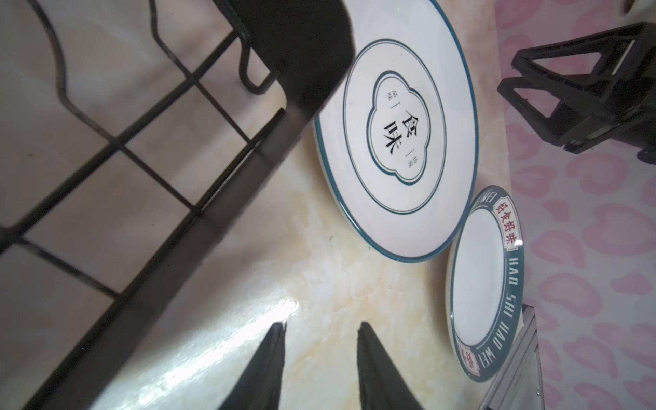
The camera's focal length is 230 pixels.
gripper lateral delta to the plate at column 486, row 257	right: 0.218 m
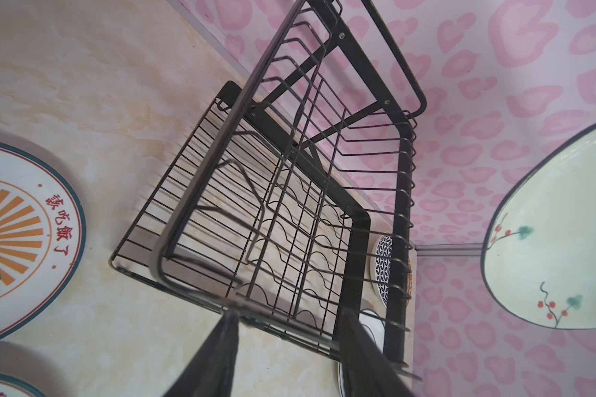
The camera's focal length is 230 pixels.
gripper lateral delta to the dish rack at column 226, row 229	left: 0.099 m
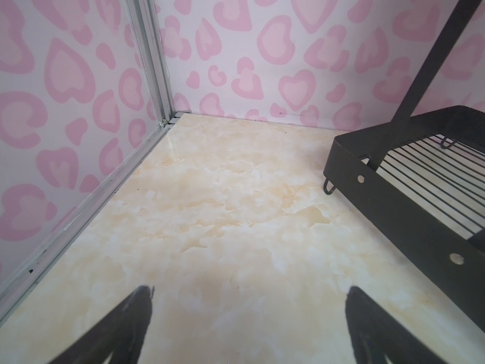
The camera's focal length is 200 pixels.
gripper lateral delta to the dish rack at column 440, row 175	right: 0.288 m
